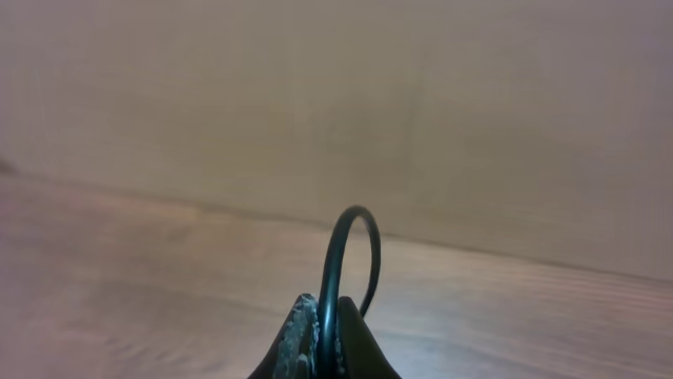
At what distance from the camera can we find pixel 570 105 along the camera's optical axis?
1.134ft

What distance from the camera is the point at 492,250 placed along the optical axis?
0.57 m

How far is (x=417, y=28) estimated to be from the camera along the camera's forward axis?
320mm

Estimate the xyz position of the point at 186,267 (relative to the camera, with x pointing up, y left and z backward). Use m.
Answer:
(-0.138, 0.254, -0.588)

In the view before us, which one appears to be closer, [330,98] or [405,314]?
[330,98]

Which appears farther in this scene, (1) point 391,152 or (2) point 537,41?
(1) point 391,152

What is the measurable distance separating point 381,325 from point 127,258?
17.96 inches

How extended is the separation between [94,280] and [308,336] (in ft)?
2.19

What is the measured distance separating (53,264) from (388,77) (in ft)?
2.17

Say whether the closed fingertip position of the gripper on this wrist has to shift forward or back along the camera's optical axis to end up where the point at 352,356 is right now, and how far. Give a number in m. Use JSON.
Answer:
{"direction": "back", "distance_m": 0.032}

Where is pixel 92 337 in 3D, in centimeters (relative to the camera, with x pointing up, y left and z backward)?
(-23.1, 37.4, -52.3)

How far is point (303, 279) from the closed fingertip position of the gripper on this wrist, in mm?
486

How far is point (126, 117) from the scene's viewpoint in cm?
51.7

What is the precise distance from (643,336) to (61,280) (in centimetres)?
91.9

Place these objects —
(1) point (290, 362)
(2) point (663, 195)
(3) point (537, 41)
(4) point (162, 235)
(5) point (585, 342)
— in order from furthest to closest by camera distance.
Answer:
(4) point (162, 235), (5) point (585, 342), (2) point (663, 195), (3) point (537, 41), (1) point (290, 362)

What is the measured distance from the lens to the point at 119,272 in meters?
0.59

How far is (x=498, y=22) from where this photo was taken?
300 millimetres

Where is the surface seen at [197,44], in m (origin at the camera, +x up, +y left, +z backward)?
(0.164, 0.156, -0.389)

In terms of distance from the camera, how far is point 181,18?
0.37 metres

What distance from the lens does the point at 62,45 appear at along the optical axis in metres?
0.43

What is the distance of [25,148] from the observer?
0.66 meters

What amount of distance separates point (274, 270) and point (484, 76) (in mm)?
425

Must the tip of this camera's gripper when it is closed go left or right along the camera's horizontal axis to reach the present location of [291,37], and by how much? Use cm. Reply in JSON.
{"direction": "left", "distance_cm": 4.3}

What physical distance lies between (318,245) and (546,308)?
37.0cm

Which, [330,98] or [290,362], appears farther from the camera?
[330,98]

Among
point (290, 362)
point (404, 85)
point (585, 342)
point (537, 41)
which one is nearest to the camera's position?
point (290, 362)

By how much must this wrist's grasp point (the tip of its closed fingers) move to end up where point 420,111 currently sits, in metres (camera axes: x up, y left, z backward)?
(0.123, -0.100, -0.297)
